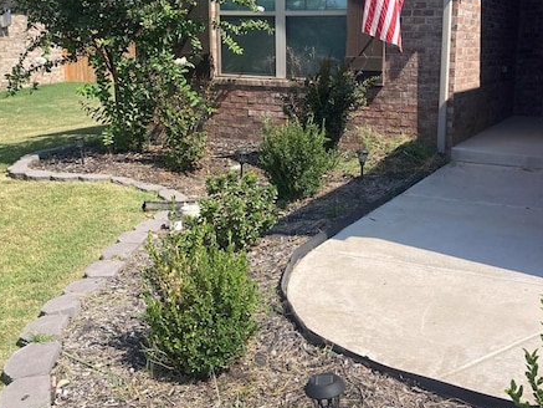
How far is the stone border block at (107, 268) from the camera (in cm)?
416.4
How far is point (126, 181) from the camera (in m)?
6.430
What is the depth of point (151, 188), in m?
6.254
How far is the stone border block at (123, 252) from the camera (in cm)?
450.0
